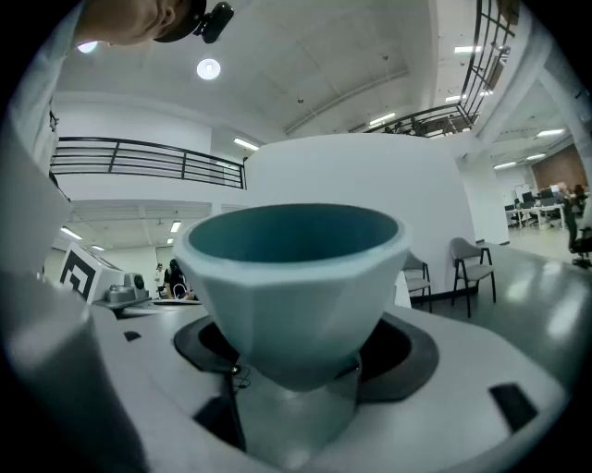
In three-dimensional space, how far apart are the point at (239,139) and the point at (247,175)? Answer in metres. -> Around 2.543 m.
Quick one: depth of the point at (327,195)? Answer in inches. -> Around 86.5 in.
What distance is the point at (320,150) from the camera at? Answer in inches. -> Around 87.6 in.
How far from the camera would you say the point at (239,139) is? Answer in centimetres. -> Around 459.3 cm.
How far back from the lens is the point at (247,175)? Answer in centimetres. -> Around 352.5 cm.
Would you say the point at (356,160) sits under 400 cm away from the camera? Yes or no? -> Yes.
